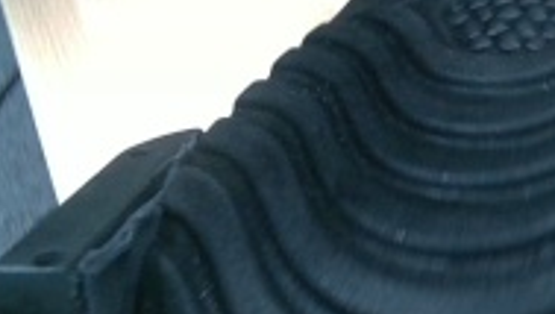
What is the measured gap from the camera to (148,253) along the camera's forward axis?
3.05 inches

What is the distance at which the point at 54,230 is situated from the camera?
7.6 centimetres

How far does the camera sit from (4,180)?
1.058 metres

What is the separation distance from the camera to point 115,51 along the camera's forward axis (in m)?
0.214

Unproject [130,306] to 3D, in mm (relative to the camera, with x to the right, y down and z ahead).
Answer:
(-15, 16, 75)

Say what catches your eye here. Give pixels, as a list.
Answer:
- sandal (497, 236)

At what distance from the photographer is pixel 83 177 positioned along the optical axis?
0.188m

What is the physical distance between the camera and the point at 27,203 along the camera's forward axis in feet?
3.370

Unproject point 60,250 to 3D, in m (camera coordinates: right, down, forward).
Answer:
(-0.021, 0.009, 0.071)

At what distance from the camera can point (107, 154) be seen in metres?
0.191

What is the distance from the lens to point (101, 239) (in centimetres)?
7.3
